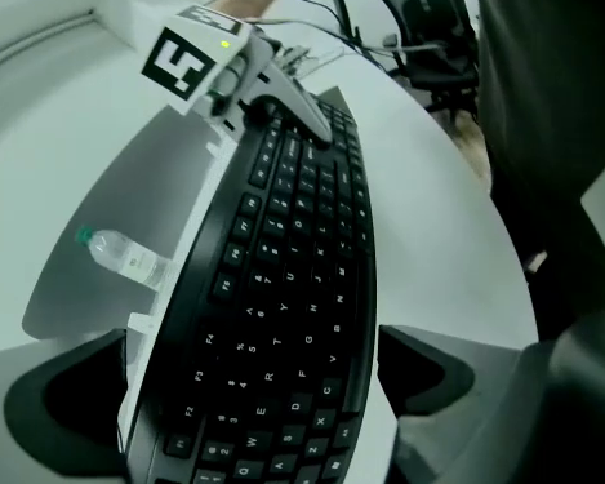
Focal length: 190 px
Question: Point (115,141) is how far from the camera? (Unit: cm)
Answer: 39.5 cm

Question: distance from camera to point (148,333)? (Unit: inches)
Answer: 12.4 in

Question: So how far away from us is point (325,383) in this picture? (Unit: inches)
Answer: 4.0 in

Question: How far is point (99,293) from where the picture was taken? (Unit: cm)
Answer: 24.2 cm

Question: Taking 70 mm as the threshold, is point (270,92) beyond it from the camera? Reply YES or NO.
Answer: YES

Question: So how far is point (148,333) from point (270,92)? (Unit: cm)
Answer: 47.9 cm

